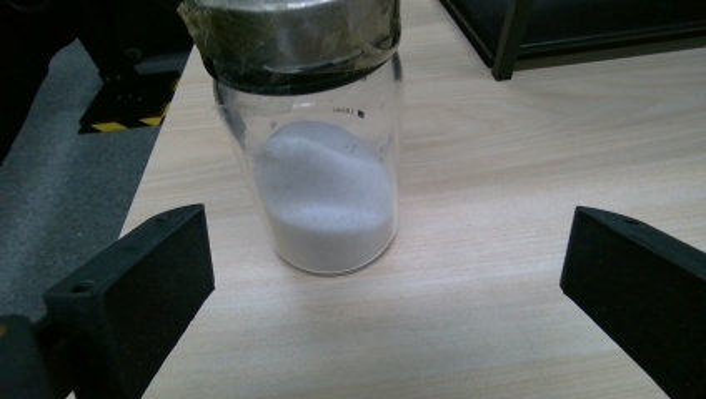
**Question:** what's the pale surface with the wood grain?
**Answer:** It's a light wood-grain tabletop.

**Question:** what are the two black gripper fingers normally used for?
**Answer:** They're for grasping and holding objects between them.

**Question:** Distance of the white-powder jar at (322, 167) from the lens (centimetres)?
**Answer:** ~13.7 centimetres

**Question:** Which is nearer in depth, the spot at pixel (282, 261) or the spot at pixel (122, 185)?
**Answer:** the spot at pixel (282, 261)

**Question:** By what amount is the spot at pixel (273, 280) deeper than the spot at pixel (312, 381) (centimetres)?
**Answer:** ~3.5 centimetres

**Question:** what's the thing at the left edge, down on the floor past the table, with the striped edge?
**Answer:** It's a dark base or plate with yellow and black warning stripes along its edge.

